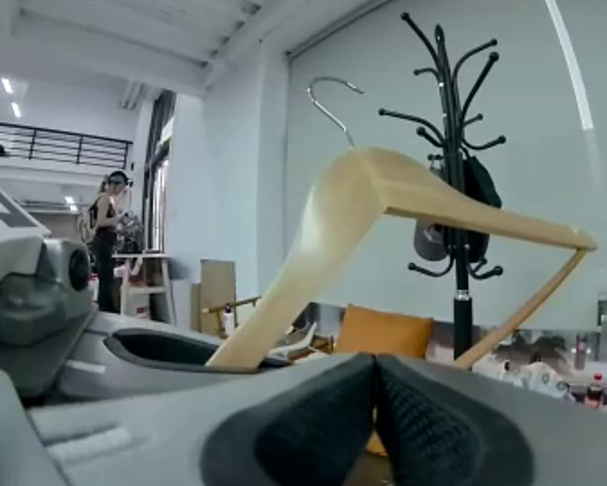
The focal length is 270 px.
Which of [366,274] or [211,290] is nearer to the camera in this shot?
[366,274]

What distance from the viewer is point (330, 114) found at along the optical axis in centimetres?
153.8

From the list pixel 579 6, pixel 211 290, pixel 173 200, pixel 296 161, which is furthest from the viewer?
pixel 173 200

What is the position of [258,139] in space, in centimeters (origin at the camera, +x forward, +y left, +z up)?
(180.4, 32.3, 68.8)

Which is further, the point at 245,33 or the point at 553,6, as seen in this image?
the point at 245,33

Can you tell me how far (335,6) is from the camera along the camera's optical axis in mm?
1411

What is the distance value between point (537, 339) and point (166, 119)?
6902 mm

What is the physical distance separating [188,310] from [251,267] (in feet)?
4.05

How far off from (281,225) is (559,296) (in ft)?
5.34

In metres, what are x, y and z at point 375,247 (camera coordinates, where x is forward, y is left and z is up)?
(1.337, -0.357, -0.026)

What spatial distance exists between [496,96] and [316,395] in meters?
1.25

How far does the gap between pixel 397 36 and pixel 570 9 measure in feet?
2.90

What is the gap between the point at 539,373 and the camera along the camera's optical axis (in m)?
0.74

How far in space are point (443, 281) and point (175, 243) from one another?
3.07m

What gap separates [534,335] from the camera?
1.00 m

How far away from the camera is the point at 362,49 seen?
1369 millimetres

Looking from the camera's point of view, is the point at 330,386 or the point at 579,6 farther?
the point at 579,6

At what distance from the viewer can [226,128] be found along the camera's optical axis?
2.22m

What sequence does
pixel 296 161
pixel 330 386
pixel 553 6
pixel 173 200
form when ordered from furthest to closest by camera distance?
1. pixel 173 200
2. pixel 296 161
3. pixel 553 6
4. pixel 330 386

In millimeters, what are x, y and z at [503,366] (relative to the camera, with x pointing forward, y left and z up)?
(870, -776, -532)

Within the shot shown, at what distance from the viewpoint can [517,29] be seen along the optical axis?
71.4 cm

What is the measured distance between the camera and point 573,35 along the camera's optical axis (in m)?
0.54

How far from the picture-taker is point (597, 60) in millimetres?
495
